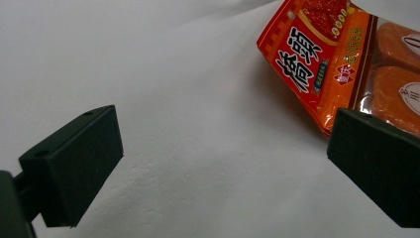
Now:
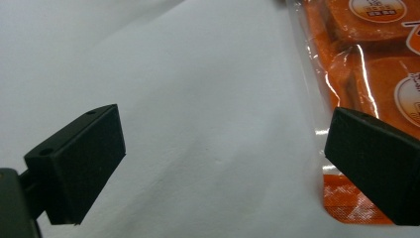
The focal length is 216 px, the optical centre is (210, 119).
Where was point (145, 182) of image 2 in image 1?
[227, 154]
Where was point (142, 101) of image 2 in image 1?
[220, 84]
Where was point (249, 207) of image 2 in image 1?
[321, 189]
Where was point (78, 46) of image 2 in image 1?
[156, 25]
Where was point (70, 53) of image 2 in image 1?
[149, 29]
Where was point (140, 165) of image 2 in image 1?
[222, 138]
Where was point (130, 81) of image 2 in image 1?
[207, 65]
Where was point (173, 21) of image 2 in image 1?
[243, 24]
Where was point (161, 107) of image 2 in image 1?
[238, 93]
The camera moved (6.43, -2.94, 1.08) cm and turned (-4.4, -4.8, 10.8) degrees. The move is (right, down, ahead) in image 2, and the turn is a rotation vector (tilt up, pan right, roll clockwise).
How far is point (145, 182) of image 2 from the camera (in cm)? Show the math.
In image 1: (227, 154)
Lens distortion: small
Without the rotation = (227, 154) rotated by (4.4, 4.8, -10.8) degrees = (250, 132)
Disparity in x = 250 - 145 = 105 px
Pixels from centre = 250 - 210 = 40 px
Depth = (focal length × move right - pixels from centre × move ahead) / disparity = (216 × 6.43 - 40 × 1.08) / 105 = (1388.88 - 43.2) / 105 = 1345.68 / 105 = 12.8 cm
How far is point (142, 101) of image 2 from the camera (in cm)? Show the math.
In image 1: (220, 84)
Lens distortion: small
Without the rotation = (220, 84) rotated by (4.4, 4.8, -10.8) degrees = (230, 64)
Disparity in x = 230 - 142 = 88 px
Pixels from centre = 230 - 210 = 20 px
Depth = (focal length × move right - pixels from centre × move ahead) / disparity = (216 × 6.43 - 20 × 1.08) / 88 = (1388.88 - 21.6) / 88 = 1367.28 / 88 = 15.5 cm
